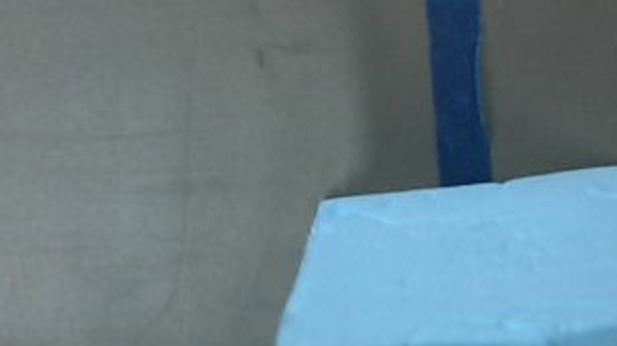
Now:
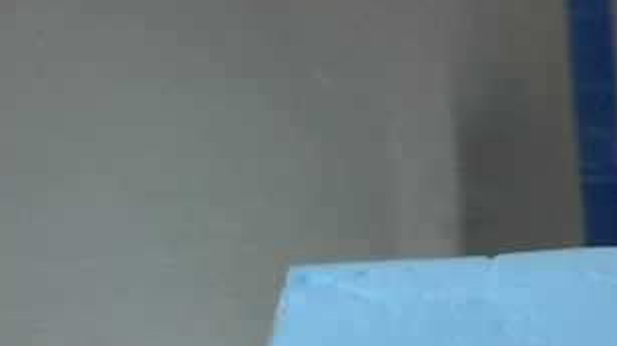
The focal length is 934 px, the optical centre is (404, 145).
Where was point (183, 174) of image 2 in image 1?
out of view
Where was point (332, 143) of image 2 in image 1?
out of view
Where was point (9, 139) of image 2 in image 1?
out of view
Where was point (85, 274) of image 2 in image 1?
out of view
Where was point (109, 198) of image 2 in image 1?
out of view
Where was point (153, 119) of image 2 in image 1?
out of view
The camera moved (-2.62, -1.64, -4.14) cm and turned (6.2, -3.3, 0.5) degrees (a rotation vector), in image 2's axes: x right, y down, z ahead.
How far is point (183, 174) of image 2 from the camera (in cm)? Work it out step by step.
Same point in image 1: out of view, so can't triangulate
Depth by eye ≈ 22.0 cm
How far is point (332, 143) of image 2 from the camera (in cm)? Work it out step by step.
Same point in image 1: out of view, so can't triangulate
Depth by eye ≈ 21.5 cm
